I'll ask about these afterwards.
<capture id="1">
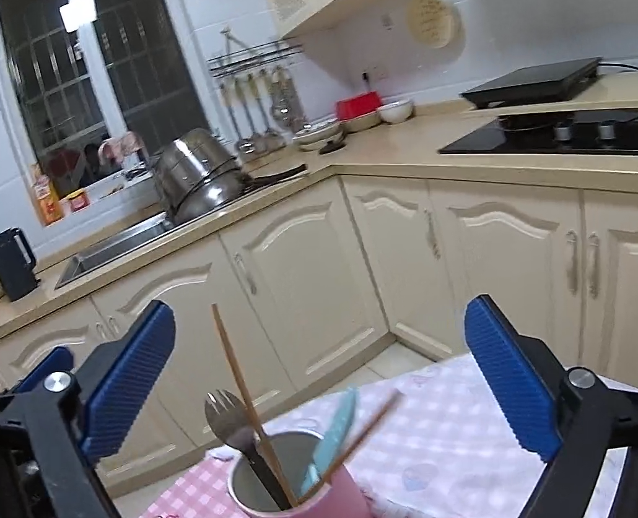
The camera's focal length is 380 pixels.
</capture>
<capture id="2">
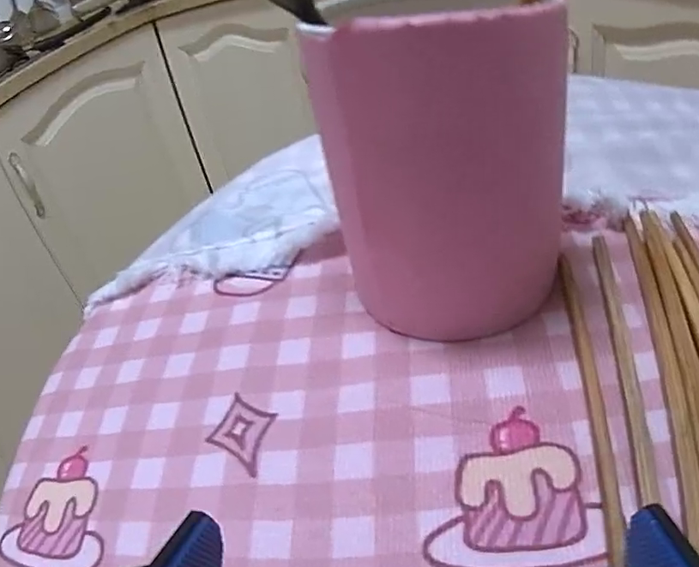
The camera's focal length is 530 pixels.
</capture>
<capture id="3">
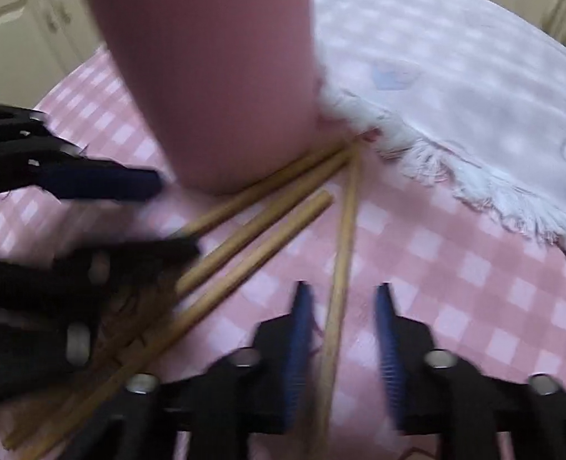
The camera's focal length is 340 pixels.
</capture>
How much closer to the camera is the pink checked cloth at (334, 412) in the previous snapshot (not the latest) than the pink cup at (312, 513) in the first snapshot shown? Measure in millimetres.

39

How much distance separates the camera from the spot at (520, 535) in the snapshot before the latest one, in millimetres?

121

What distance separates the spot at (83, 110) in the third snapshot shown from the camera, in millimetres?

197

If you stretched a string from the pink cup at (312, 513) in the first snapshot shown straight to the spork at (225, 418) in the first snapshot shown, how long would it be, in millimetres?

94

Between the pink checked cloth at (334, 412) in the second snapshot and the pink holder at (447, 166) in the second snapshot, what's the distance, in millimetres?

84

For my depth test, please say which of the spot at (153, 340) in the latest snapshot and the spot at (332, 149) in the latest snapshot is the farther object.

spot at (332, 149) in the latest snapshot

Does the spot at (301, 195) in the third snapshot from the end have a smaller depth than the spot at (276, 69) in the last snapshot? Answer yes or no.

No.

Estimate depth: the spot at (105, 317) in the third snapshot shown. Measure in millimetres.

135

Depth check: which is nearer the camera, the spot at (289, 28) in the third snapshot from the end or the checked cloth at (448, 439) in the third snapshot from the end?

checked cloth at (448, 439) in the third snapshot from the end

